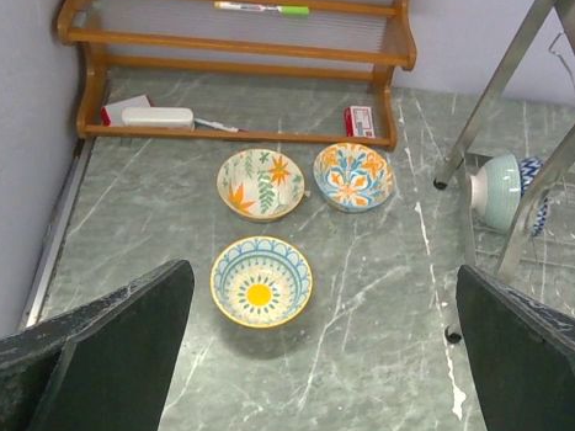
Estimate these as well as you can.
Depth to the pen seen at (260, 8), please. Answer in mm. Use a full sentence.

The camera sees the pen seen at (260, 8) at a depth of 738 mm.

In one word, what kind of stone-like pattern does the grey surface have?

Marbled

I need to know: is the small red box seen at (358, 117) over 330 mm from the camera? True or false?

true

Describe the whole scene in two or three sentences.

A robot's gripper, with dark fingers at the lower left and right, looks down on a grey veined surface holding three colourful patterned bowls. Behind them is a brown wooden shelf with a marker on top and a few small items beneath it, including a white object and red-and-white boxes. On the right, a metal rack holds more bowls tipped on their sides.

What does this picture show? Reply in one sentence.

Three decorated bowls sit on a grey marbled surface in front of a small wooden shelf, with a metal rack holding more dishes on the right and dark gripper fingers at the lower edges.

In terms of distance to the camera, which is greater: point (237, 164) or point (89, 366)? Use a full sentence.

Between point (237, 164) and point (89, 366), the greater distance from the camera belongs to point (237, 164).

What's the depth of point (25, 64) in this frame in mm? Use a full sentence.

The camera is separated from point (25, 64) by 580 mm.

